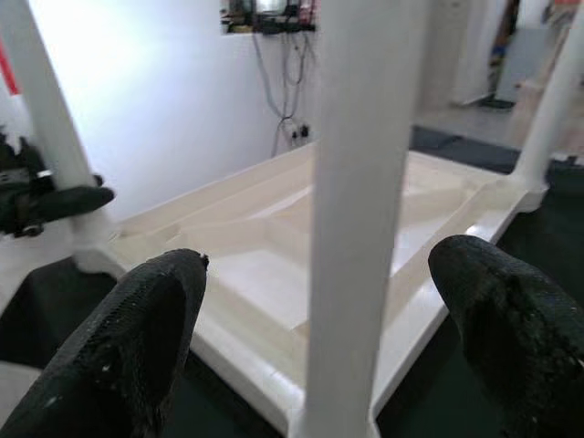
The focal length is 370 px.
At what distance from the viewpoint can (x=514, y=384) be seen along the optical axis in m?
0.07

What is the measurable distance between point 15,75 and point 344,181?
34.9 centimetres

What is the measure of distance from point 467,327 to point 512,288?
0.60 inches

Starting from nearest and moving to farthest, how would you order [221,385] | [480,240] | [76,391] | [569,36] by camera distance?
[76,391] < [480,240] < [221,385] < [569,36]

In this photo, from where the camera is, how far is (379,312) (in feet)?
0.37

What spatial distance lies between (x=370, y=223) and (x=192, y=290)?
4.6 centimetres

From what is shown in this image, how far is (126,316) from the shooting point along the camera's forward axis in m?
0.07

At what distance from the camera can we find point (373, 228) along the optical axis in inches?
3.64

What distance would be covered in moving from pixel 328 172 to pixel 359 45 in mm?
28

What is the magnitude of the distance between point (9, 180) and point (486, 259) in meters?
0.40

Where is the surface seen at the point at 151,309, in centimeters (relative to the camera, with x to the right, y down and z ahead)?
(-2.7, 1.8, 7.0)

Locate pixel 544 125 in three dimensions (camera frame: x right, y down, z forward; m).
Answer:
(0.285, -0.102, 0.415)

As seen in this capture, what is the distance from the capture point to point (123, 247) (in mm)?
378

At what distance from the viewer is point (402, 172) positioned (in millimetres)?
88

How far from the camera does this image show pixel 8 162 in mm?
339

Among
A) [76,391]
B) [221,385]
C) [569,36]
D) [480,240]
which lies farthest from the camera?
[569,36]

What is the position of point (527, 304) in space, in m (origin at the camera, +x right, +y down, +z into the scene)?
(0.043, 0.016, 0.066)

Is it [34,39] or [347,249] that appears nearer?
[347,249]

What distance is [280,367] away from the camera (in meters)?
0.25

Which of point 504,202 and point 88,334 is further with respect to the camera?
point 504,202

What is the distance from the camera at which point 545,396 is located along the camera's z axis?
0.201 ft

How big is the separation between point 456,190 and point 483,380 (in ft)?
1.47

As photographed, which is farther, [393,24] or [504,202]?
[504,202]
